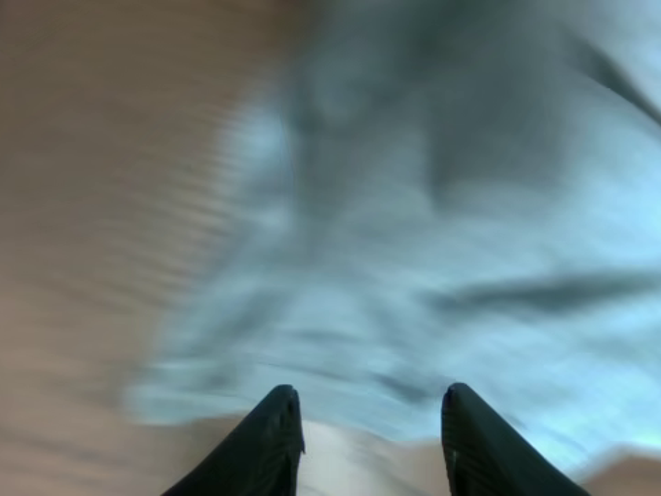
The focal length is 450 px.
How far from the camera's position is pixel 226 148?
15.1 centimetres

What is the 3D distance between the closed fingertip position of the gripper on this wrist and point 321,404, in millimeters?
98

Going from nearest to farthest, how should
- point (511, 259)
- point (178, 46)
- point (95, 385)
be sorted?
point (178, 46) < point (511, 259) < point (95, 385)

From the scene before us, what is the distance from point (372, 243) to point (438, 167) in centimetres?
3.5

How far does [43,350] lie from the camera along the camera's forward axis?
0.180 metres

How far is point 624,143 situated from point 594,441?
134 mm

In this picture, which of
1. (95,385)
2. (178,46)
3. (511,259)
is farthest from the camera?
(95,385)

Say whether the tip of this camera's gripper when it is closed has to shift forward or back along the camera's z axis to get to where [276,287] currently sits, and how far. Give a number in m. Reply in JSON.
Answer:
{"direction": "forward", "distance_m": 0.074}

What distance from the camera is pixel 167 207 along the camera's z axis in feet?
0.520

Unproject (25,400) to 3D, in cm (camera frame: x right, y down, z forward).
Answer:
(-12.1, 6.1, 18.8)

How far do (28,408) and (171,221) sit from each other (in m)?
0.103

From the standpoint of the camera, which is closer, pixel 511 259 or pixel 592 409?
pixel 511 259

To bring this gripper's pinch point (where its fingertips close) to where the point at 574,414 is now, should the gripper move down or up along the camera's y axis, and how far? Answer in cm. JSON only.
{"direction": "down", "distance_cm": 3.9}

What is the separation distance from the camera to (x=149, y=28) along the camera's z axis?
139 mm

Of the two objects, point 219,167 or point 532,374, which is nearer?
point 219,167

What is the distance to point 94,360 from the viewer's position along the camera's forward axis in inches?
7.12

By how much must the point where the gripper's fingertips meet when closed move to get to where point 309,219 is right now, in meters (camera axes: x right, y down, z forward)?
(-0.015, -0.044, 0.064)

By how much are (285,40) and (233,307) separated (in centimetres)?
9.5

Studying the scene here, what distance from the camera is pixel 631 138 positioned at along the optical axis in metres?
0.146

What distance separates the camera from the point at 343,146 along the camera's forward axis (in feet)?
0.492

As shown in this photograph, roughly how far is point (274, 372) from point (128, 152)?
9.7cm

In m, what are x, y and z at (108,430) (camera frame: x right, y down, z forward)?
(-0.092, 0.076, 0.193)

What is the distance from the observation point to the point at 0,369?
183 mm

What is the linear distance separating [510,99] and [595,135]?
0.034 meters

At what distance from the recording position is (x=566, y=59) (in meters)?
0.138

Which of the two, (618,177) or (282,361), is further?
(282,361)

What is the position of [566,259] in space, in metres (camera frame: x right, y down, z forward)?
(0.090, 0.004, 0.162)
